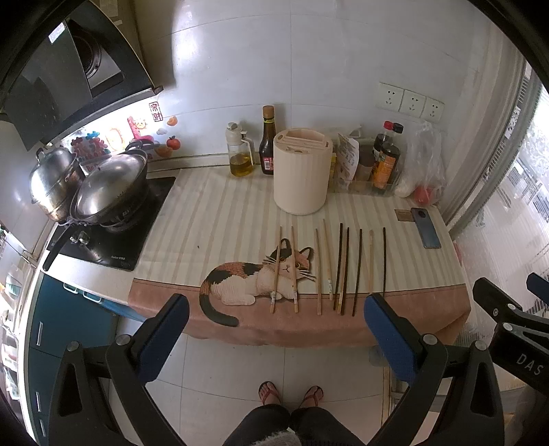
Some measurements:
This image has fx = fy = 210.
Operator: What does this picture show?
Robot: It shows a kitchen counter with chopsticks laid out on a cat-print cloth, next to a stove with cookware.
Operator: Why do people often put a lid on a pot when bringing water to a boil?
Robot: A lid keeps the heat in, so the water boils faster.
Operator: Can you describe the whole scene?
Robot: This is a kitchen seen from above, with a striped, cat-print cloth spread over the counter and several chopsticks laid out on it. A cream container and some bottles stand near the tiled wall, and lidded cookware sits by a black stove on the left. Black gripper parts frame the lower part of the view, and a person's feet in sandals show on the tiled floor.
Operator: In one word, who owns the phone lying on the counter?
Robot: Unknown
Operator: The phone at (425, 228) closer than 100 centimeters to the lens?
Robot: Yes
